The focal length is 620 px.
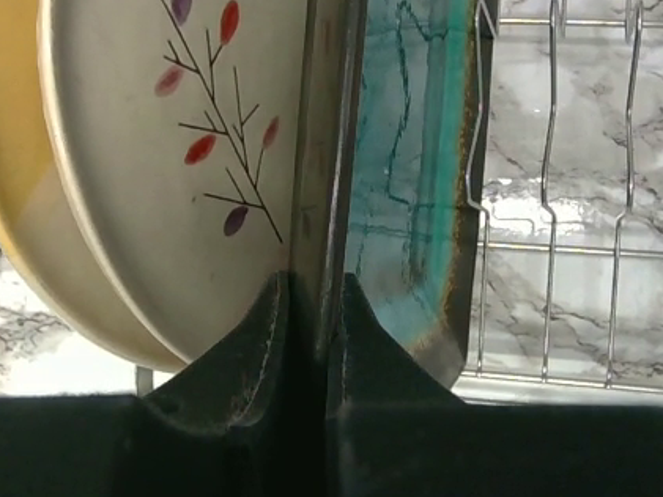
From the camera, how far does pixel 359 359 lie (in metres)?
0.094

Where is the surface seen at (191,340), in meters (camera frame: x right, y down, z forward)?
(-0.037, 0.024, 0.166)

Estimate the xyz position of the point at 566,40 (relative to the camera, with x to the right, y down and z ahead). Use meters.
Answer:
(0.122, -0.108, 0.310)

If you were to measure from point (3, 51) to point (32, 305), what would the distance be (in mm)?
248

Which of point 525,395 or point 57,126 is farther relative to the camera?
point 525,395

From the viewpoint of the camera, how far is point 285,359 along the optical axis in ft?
0.324

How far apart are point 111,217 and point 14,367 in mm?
261

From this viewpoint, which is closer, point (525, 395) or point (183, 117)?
point (183, 117)

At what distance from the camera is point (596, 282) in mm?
311

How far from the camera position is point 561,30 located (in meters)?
0.310

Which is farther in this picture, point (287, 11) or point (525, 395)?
point (525, 395)

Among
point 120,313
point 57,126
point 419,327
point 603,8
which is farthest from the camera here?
point 603,8

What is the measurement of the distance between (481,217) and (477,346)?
0.066 meters

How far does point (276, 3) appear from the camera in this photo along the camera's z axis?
0.598ft

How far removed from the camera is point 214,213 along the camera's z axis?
17.3 centimetres

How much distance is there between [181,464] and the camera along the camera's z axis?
4.6 centimetres

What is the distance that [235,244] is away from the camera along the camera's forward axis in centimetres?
17.9

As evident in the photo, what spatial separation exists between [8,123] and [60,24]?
2.9 cm

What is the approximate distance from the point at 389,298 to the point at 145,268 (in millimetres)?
86

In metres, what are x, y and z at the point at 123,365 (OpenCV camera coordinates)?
(-0.116, 0.065, 0.351)

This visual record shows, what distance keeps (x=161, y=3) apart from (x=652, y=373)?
28.4 centimetres

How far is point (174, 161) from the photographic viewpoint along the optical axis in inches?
6.35

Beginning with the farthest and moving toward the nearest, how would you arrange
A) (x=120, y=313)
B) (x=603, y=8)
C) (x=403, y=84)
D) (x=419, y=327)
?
(x=603, y=8) > (x=419, y=327) > (x=403, y=84) > (x=120, y=313)
